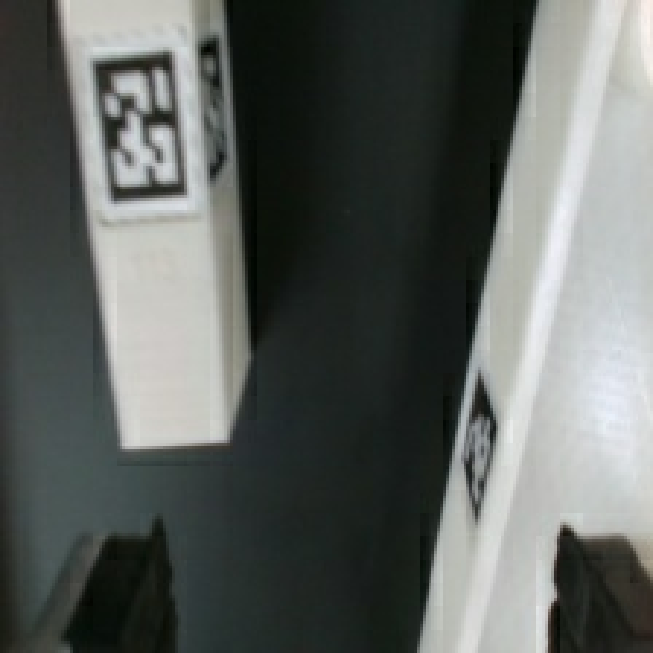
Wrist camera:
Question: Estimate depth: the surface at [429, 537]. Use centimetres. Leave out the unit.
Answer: 17.3

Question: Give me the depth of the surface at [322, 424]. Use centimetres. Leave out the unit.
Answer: 16.3

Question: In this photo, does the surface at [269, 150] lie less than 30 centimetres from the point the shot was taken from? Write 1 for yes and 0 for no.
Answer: 1

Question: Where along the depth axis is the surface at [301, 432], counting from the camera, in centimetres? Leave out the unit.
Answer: 16.4

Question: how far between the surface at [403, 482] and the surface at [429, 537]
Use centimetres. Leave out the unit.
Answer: 1.7

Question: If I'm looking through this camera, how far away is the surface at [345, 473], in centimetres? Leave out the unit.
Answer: 16.8

